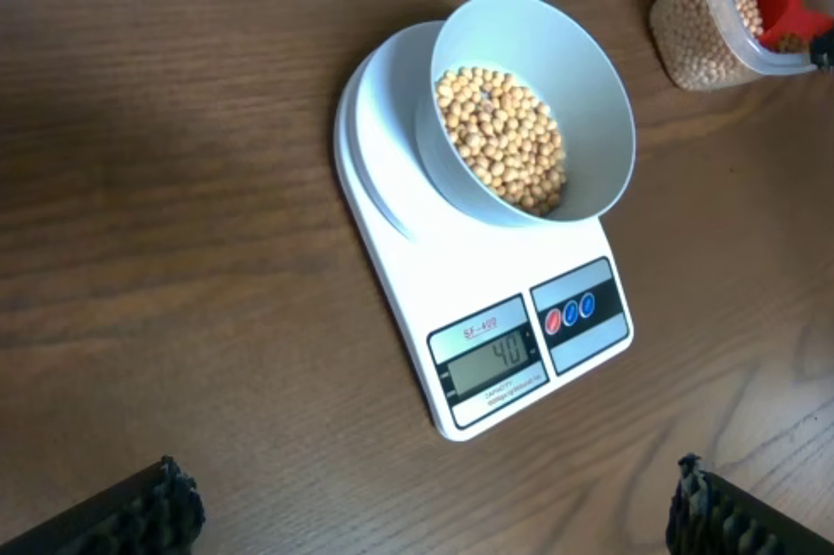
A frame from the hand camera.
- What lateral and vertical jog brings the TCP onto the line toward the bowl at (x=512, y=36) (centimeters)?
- 4.0 cm right / 7.2 cm up.
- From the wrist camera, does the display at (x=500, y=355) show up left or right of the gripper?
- Right.
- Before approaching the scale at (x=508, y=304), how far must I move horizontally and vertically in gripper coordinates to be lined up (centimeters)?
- 4.0 cm right / 6.7 cm down.
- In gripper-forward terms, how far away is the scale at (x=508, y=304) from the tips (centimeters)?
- 21.5 cm.
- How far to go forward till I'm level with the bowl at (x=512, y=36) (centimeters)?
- 26.1 cm.
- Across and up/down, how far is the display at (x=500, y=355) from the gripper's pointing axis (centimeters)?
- 3.5 cm right / 9.1 cm down.
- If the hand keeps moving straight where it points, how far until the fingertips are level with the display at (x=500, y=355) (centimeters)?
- 19.7 cm.
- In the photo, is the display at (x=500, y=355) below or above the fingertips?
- Above.
